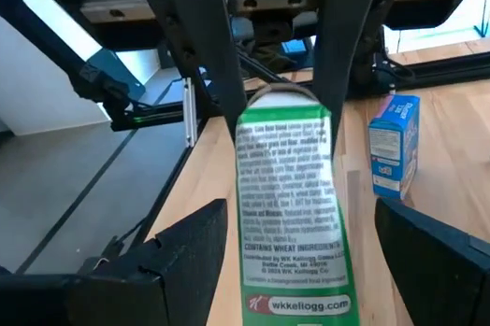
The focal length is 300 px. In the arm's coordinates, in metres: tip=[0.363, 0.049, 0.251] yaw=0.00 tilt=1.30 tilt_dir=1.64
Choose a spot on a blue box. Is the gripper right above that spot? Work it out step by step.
Blue box: pixel (396, 121)
Where the gripper would land: (305, 209)
Error right in the picture ~ 0.100 m
Error up in the picture ~ 0.229 m
Picture right, in the arm's axes = (cos(yaw), sin(yaw)) = (cos(0.00), sin(0.00)) = (1.000, 0.000)
Picture up, in the arm's axes = (-sin(yaw), cos(yaw)) = (0.000, 1.000)
Move = error right * picture right + error up * picture up = 0.100 * (1.000, 0.000) + 0.229 * (0.000, 1.000) = (0.100, 0.229) m
Target = tip + move = (0.363, 0.049) + (0.100, 0.229) = (0.463, 0.278) m
Length of the move = sqrt(0.100**2 + 0.229**2) = 0.250 m
Lined up (within 0.02 m)? 0.250 >= 0.02, so no
